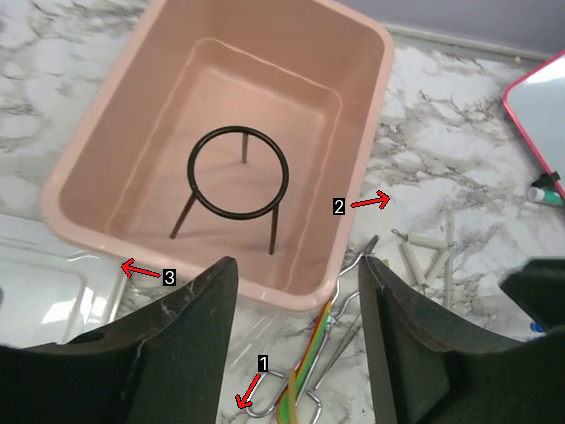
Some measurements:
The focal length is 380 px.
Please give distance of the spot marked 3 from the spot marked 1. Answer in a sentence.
A string stretched from the spot marked 3 to the spot marked 1 would measure 18.2 cm.

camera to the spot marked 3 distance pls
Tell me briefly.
The depth at the spot marked 3 is 39.1 cm.

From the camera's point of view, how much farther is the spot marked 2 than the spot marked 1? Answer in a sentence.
Relative to the spot marked 1, the spot marked 2 is further back by 9.9 cm.

